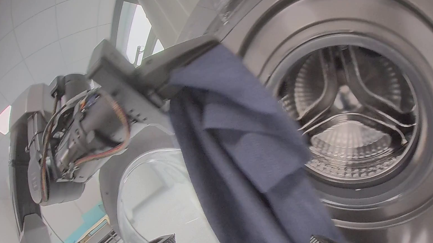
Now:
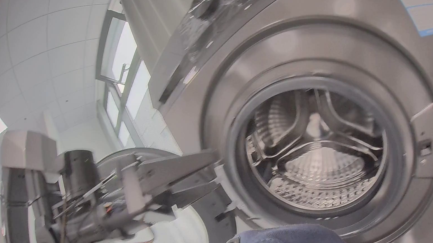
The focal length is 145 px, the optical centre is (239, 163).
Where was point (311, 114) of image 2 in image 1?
[339, 86]
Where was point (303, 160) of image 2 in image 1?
[329, 134]
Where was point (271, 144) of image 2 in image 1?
[297, 117]
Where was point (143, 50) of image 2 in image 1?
[158, 30]
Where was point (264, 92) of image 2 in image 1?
[301, 48]
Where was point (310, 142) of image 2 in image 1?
[338, 114]
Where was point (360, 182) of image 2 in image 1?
[386, 159]
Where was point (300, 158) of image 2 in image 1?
[326, 132]
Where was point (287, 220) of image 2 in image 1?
[316, 189]
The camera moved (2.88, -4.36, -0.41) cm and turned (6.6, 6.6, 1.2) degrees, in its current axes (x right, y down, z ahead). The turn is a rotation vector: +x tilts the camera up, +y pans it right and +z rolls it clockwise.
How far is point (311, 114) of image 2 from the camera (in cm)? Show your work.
In image 1: (339, 86)
Lens distortion: too large to triangulate
Depth by eye ≈ 42.6 cm
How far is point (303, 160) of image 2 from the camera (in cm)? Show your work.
In image 1: (329, 134)
Lens distortion: too large to triangulate
Depth by eye ≈ 52.9 cm
